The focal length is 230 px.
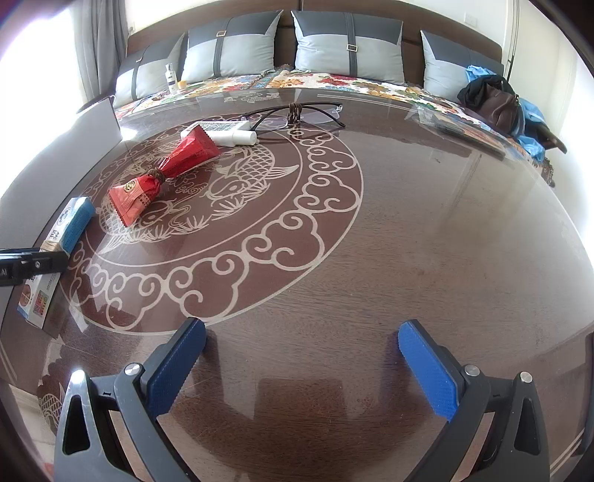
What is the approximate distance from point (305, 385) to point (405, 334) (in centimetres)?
5.4

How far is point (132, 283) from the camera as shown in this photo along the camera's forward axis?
127 millimetres

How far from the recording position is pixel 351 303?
123 mm

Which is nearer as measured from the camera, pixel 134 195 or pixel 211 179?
pixel 134 195

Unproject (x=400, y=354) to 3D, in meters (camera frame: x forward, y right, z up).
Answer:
(0.105, 0.052, -0.053)

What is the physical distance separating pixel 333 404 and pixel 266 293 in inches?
2.77

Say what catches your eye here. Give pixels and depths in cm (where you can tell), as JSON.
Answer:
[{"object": "red packet", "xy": [189, 152], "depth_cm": 18.1}, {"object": "round brown table", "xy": [427, 223], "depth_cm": 16.1}, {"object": "white tube", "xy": [223, 135], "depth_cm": 21.9}, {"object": "dark bag", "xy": [494, 100]}]

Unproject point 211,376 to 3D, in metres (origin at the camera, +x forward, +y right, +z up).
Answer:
(0.098, -0.046, -0.062)

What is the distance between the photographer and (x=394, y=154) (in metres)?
0.224

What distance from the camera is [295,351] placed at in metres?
0.107

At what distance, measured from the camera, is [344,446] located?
0.078 m

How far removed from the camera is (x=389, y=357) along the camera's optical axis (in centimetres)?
10.4

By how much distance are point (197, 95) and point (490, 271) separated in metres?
1.009

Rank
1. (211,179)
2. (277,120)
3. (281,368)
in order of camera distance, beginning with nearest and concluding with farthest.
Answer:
(281,368), (211,179), (277,120)

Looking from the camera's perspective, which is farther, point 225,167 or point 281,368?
point 225,167

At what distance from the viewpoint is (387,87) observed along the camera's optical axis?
75.1 cm

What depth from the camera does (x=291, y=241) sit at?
149 millimetres

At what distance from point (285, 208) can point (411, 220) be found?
0.322ft
